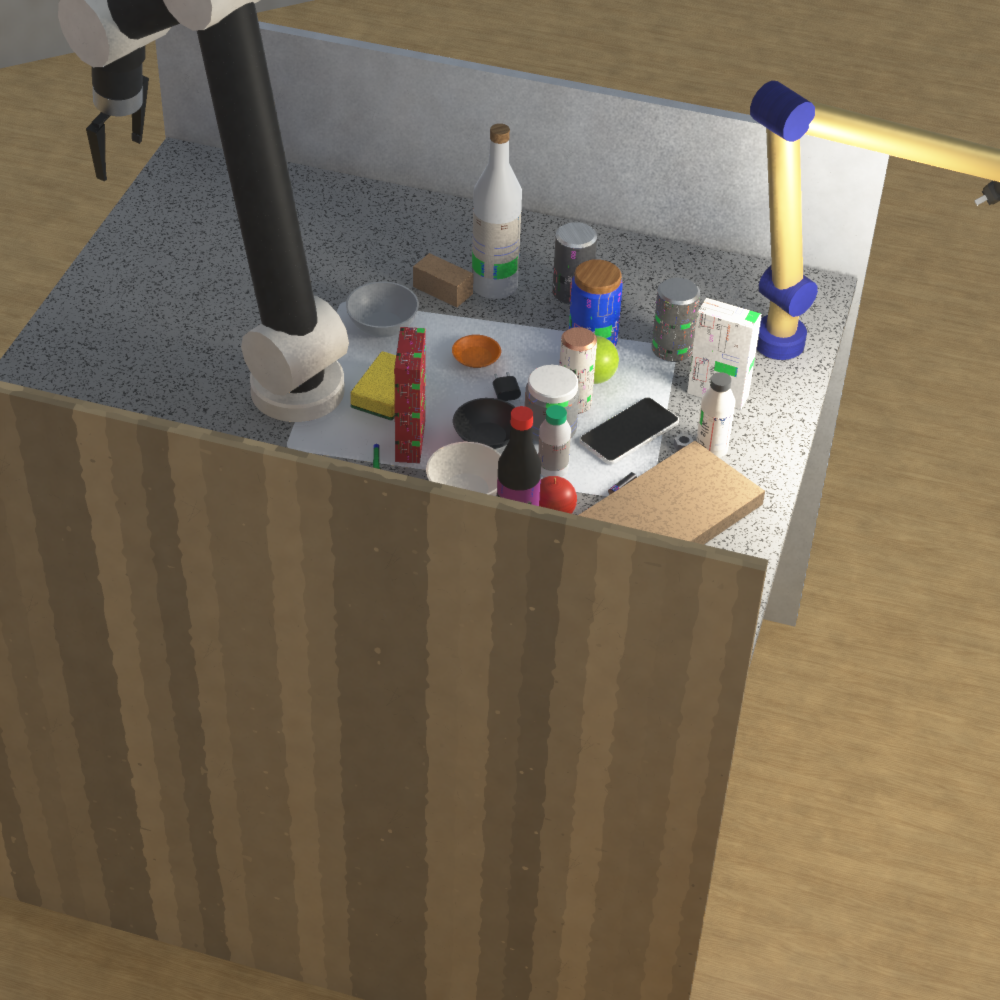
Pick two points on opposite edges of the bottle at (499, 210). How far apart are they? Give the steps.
Physical span ≈ 7.4 cm
Opposite edges: (473, 210), (520, 211)
Span in pixels = √((520 − 473)² + (211 − 210)²) = 47 px
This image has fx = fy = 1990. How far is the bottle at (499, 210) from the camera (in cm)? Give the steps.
Depth = focal length × physical span / span in pixels = 1990 × 7.4 / 47 = 313.3 cm
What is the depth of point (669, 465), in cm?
292.3
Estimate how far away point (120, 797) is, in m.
3.107
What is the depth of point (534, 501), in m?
2.782
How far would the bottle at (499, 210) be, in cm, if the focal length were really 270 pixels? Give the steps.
Depth = focal length × physical span / span in pixels = 270 × 7.4 / 47 = 42.5 cm
